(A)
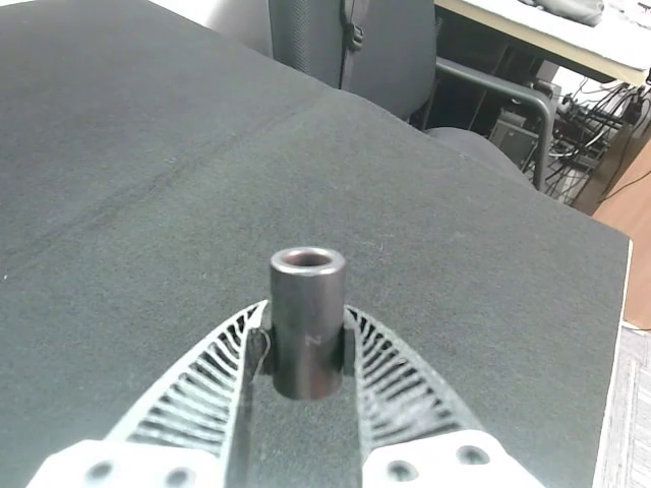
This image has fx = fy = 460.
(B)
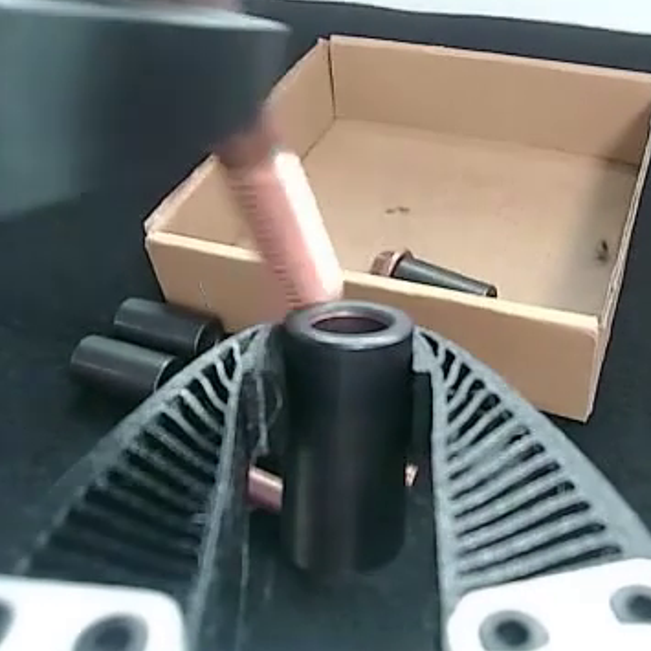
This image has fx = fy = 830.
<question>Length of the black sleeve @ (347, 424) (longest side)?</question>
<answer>0.04 metres</answer>
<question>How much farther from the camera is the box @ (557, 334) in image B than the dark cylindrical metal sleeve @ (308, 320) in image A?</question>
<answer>0.13 metres</answer>
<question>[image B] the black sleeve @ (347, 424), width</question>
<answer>0.02 metres</answer>
